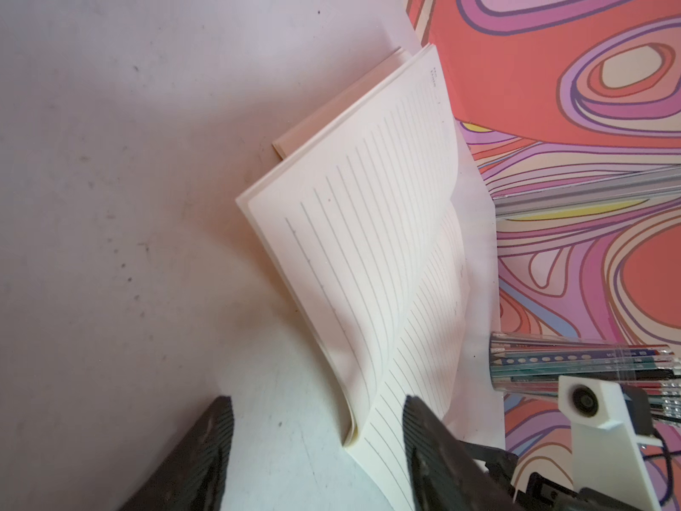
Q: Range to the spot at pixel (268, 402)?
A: 0.111 m
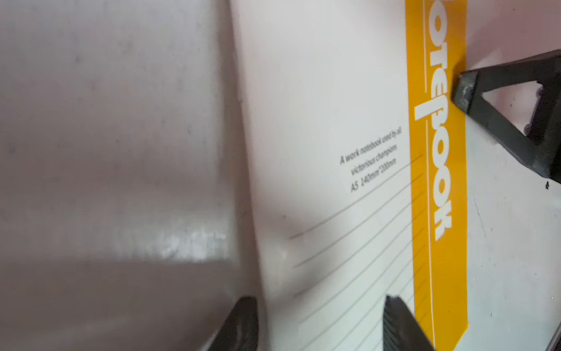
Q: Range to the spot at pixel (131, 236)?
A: 0.088 m
